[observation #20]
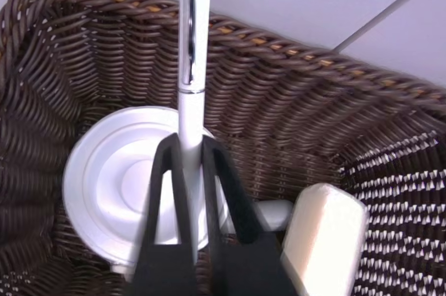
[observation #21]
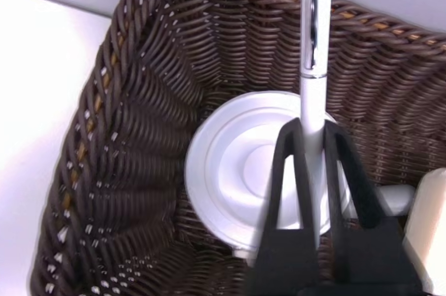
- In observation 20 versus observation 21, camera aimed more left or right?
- right
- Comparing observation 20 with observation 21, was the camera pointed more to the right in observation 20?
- yes
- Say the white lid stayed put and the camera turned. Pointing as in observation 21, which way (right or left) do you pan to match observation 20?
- right
